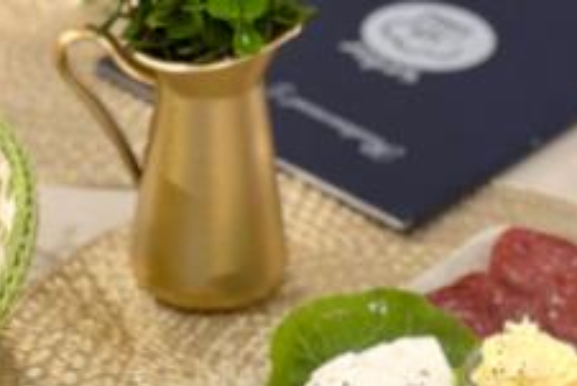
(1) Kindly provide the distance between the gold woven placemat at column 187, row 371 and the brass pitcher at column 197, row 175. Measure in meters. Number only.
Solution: 0.087
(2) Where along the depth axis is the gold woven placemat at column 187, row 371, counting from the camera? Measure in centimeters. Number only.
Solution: 104.4
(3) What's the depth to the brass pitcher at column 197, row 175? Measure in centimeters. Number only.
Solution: 102.2
